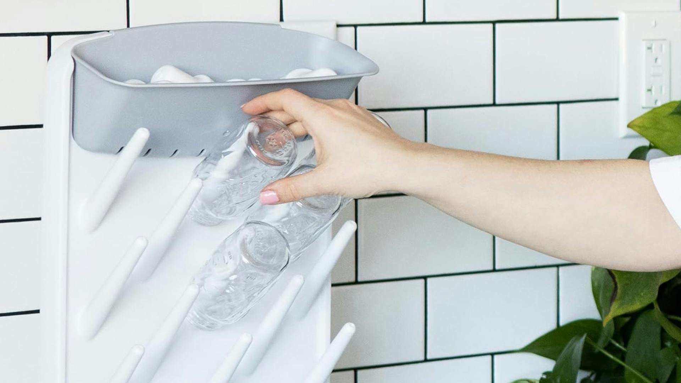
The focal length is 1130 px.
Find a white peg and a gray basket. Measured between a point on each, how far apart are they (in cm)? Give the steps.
White peg: at (166, 231), depth: about 102.1 cm
Gray basket: at (195, 102), depth: about 98.5 cm
Offset across the image: about 11.7 cm
Depth offset = 102.1 - 98.5 = 3.6 cm
Straight-line distance = sqrt(offset across the image^2 + depth offset^2) = sqrt(11.7^2 + 3.6^2) = 12.2 cm
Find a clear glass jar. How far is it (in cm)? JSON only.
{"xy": [238, 275], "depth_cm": 103.7}
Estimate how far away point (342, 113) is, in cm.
100.0
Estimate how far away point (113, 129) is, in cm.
98.8
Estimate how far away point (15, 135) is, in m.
1.131
